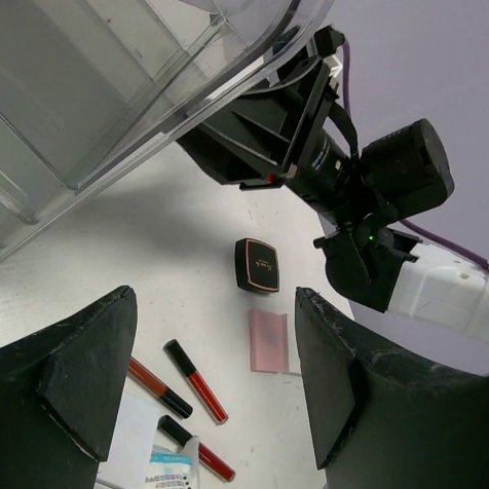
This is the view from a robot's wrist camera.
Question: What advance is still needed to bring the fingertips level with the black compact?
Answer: 23.8 cm

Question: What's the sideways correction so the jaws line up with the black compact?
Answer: 3.7 cm right

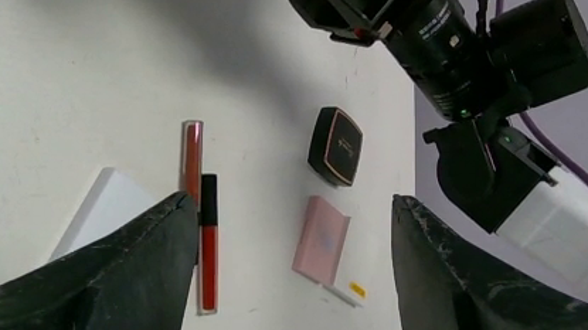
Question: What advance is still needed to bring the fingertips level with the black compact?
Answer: 25.4 cm

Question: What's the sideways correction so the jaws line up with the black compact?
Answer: 2.4 cm right

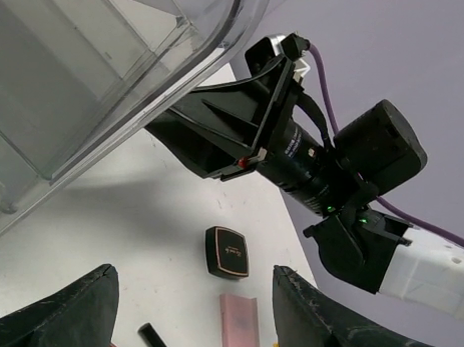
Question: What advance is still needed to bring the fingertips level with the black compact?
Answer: 21.6 cm

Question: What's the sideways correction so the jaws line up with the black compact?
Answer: 3.0 cm right

